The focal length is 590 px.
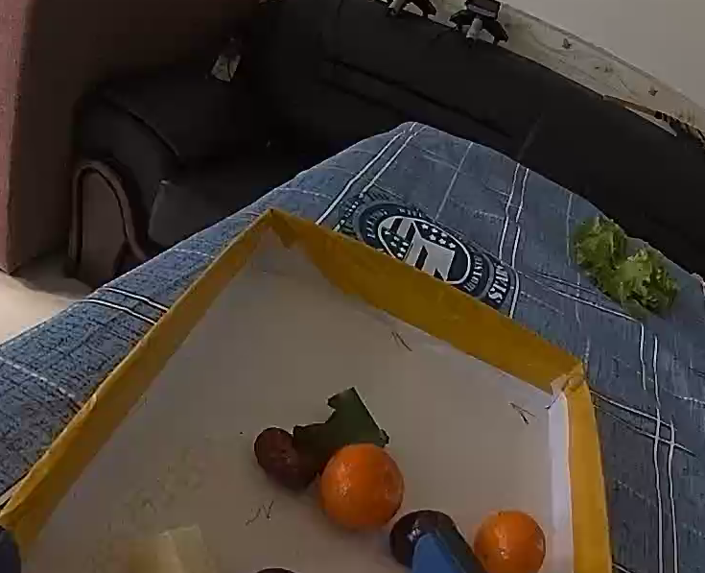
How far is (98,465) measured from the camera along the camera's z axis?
0.209 metres

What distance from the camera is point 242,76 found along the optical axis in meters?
1.620

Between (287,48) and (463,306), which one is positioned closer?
(463,306)

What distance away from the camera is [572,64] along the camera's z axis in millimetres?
1642

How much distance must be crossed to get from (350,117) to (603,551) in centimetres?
148.2

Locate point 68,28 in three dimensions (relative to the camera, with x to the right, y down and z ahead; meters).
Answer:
(-0.588, -0.600, 1.116)

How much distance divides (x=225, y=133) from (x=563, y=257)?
3.494ft

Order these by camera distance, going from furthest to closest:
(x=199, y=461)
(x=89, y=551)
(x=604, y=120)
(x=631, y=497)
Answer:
(x=604, y=120)
(x=631, y=497)
(x=199, y=461)
(x=89, y=551)

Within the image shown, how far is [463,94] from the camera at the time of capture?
1.556 metres

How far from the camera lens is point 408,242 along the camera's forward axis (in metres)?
0.500

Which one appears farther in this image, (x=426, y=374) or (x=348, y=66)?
(x=348, y=66)

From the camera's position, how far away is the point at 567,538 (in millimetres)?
276

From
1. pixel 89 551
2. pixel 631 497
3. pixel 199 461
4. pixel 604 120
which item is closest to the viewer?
pixel 89 551

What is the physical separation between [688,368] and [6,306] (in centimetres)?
144.0

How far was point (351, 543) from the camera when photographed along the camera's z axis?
236 mm

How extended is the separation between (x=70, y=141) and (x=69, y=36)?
0.287m

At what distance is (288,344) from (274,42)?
151.2 cm

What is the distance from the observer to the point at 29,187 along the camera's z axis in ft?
4.192

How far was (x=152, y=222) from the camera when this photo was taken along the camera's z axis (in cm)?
132.8

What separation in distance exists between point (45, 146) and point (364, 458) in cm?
131.7

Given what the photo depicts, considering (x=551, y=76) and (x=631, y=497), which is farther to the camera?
(x=551, y=76)

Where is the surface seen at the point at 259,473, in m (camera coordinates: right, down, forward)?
(-0.039, 0.082, 0.246)

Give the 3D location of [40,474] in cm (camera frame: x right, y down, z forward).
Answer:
(-9.7, 5.8, 15.9)
